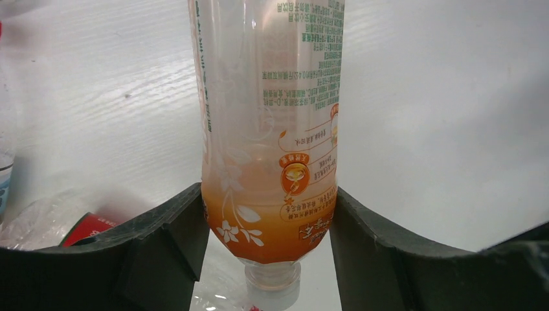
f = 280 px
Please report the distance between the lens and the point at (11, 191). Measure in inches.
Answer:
around 9.0 inches
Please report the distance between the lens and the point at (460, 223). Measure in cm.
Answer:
around 33.6 centimeters
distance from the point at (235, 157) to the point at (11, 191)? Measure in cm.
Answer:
around 24.6 centimeters
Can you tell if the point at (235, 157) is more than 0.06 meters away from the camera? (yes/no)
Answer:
yes
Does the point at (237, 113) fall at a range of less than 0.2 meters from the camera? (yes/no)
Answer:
yes
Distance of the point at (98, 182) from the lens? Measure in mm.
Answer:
around 241 millimeters
